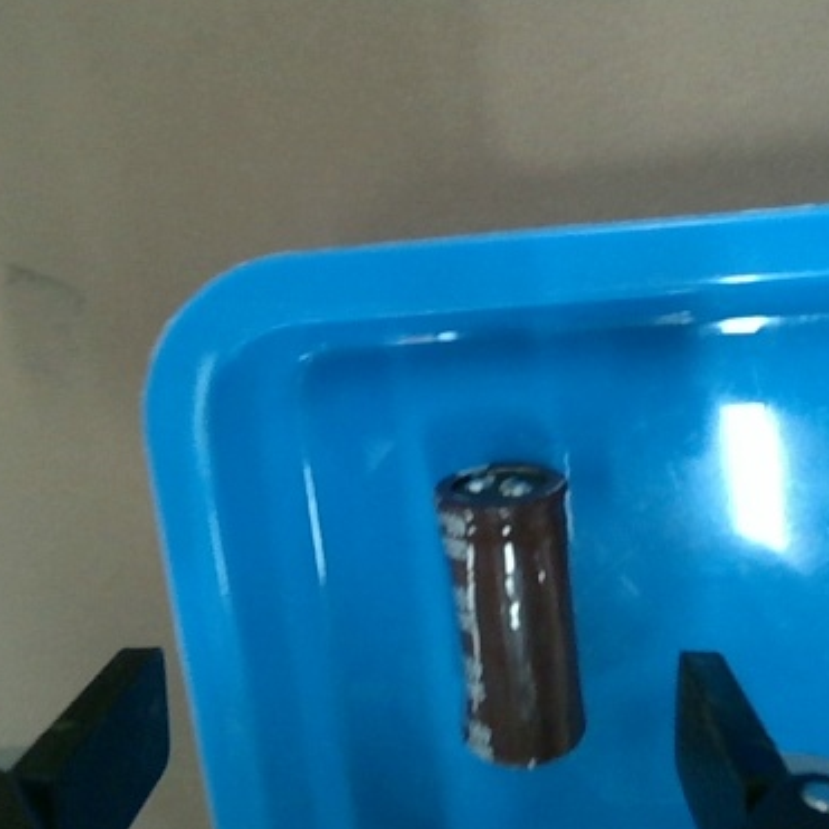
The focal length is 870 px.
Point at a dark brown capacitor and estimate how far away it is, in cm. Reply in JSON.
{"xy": [512, 611], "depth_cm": 18.1}
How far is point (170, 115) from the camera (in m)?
0.198
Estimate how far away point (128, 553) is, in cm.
22.2
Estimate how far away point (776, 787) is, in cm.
10.7
